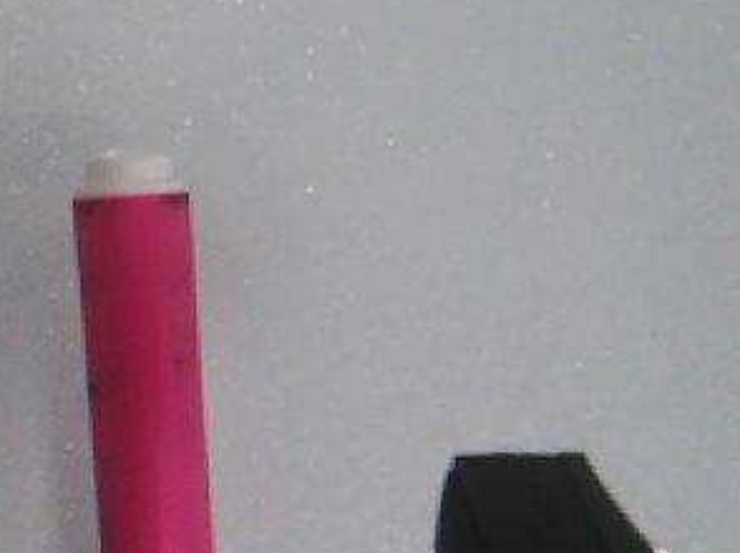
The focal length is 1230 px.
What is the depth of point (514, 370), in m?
0.185
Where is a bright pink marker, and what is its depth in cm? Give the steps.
Pixel: (132, 212)
Edges: (102, 533), (212, 525)
Apparent size = √((212 - 102)² + (533 - 525)²) = 110 px
Physical size ≈ 1.5 cm
Depth = focal length × physical size / apparent size = 1230 × 1.5 / 110 = 16.8 cm
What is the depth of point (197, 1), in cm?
17.7
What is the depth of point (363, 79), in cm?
18.1
